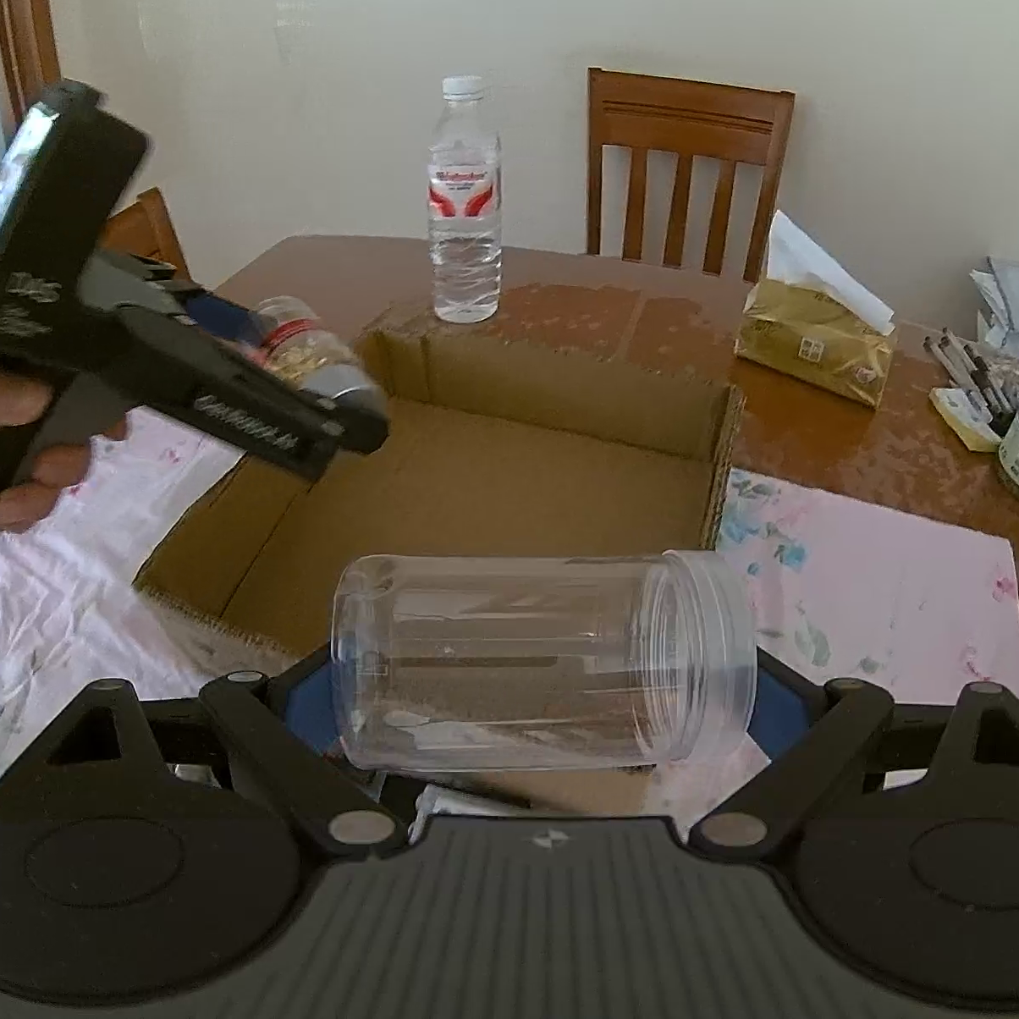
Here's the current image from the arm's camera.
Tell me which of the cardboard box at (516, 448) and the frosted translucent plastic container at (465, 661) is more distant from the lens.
the cardboard box
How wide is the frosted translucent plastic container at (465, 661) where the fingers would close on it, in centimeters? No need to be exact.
4 cm
